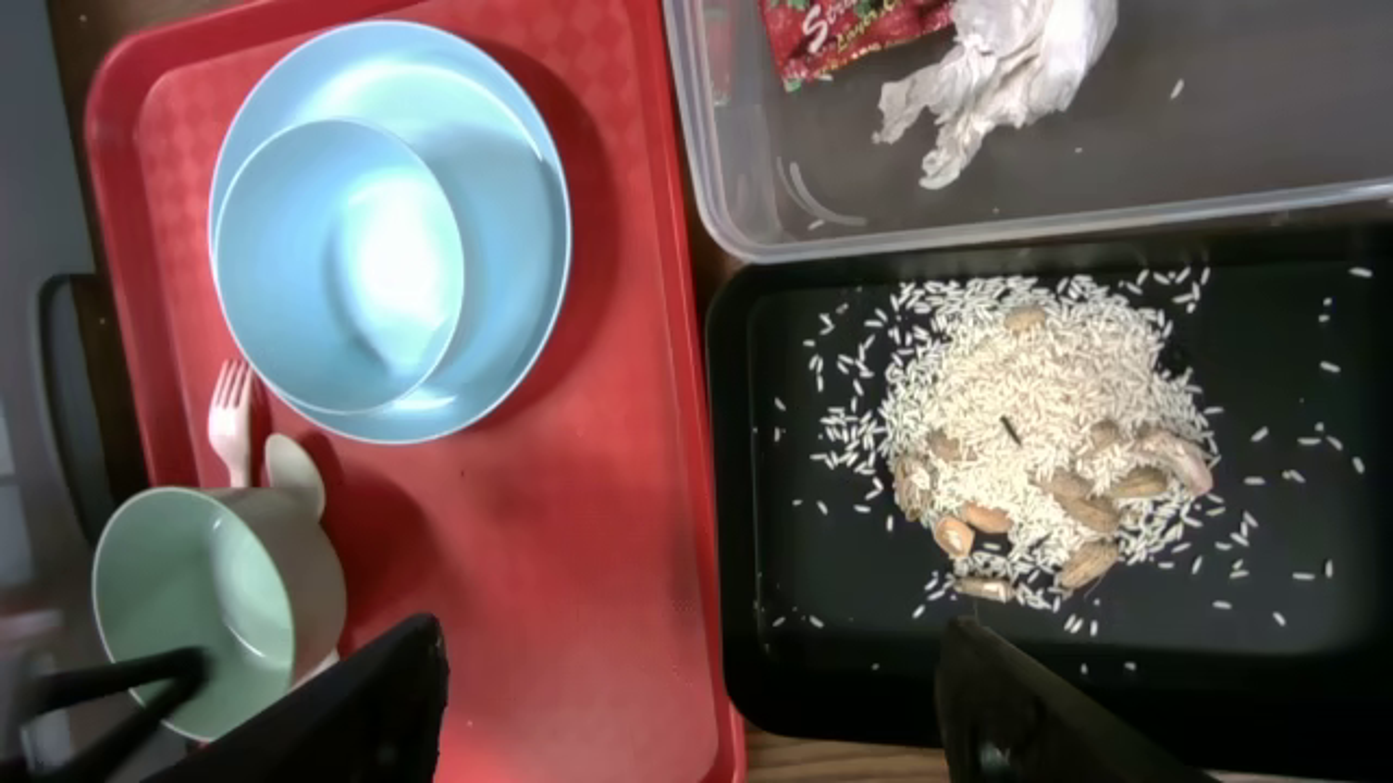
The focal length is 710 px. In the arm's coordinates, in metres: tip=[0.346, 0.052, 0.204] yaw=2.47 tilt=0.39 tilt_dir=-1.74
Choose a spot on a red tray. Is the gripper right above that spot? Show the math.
Red tray: at (525, 529)
Spot straight below the gripper: (788, 428)
Gap right in the picture ≈ -0.122 m
Gap up in the picture ≈ -0.052 m
Picture right, in the arm's axes = (cos(yaw), sin(yaw)) = (cos(2.47), sin(2.47)) = (-0.783, 0.622)
Picture up, in the arm's axes = (-sin(yaw), cos(yaw)) = (-0.622, -0.783)
Move = gap right × picture right + gap up × picture up = -0.122 × (-0.783, 0.622) + (-0.052) × (-0.622, -0.783) = (0.128, -0.035) m
New position = tip + move = (0.346, 0.052) + (0.128, -0.035) = (0.474, 0.017) m
Length of the move = √(0.128² + (-0.035)²) = 0.133 m
Lined up (within 0.02 m)? 0.133 ≥ 0.02, so no
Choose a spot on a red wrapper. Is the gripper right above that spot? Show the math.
Red wrapper: at (823, 31)
Spot straight below the gripper: (788, 428)
Gap right in the picture ≈ 0.013 m
Gap up in the picture ≈ 0.154 m
Picture right, in the arm's axes = (cos(yaw), sin(yaw)) = (cos(2.47), sin(2.47)) = (-0.783, 0.622)
Picture up, in the arm's axes = (-sin(yaw), cos(yaw)) = (-0.622, -0.783)
Move = gap right × picture right + gap up × picture up = 0.013 × (-0.783, 0.622) + 0.154 × (-0.622, -0.783) = (-0.106, -0.112) m
New position = tip + move = (0.346, 0.052) + (-0.106, -0.112) = (0.240, -0.060) m
Length of the move = √((-0.106)² + (-0.112)²) = 0.154 m
Lined up (within 0.02 m)? 0.154 ≥ 0.02, so no
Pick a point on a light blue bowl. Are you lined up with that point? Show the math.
Light blue bowl: at (336, 249)
Spot straight below the gripper: (788, 428)
Gap right in the picture ≈ -0.214 m
Gap up in the picture ≈ 0.080 m
Picture right, in the arm's axes = (cos(yaw), sin(yaw)) = (cos(2.47), sin(2.47)) = (-0.783, 0.622)
Picture up, in the arm's axes = (-sin(yaw), cos(yaw)) = (-0.622, -0.783)
Move = gap right × picture right + gap up × picture up = -0.214 × (-0.783, 0.622) + 0.080 × (-0.622, -0.783) = (0.118, -0.196) m
New position = tip + move = (0.346, 0.052) + (0.118, -0.196) = (0.464, -0.144) m
Length of the move = √(0.118² + (-0.196)²) = 0.229 m
Lined up (within 0.02 m)? 0.229 ≥ 0.02, so no
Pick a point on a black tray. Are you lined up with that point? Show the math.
Black tray: at (1254, 694)
Spot straight below the gripper: (788, 428)
Gap right in the picture ≈ 0.181 m
Gap up in the picture ≈ -0.098 m
Picture right, in the arm's axes = (cos(yaw), sin(yaw)) = (cos(2.47), sin(2.47)) = (-0.783, 0.622)
Picture up, in the arm's axes = (-sin(yaw), cos(yaw)) = (-0.622, -0.783)
Move = gap right × picture right + gap up × picture up = 0.181 × (-0.783, 0.622) + (-0.098) × (-0.622, -0.783) = (-0.081, 0.189) m
New position = tip + move = (0.346, 0.052) + (-0.081, 0.189) = (0.265, 0.241) m
Length of the move = √((-0.081)² + 0.189²) = 0.206 m
Lined up (within 0.02 m)? 0.206 ≥ 0.02, so no
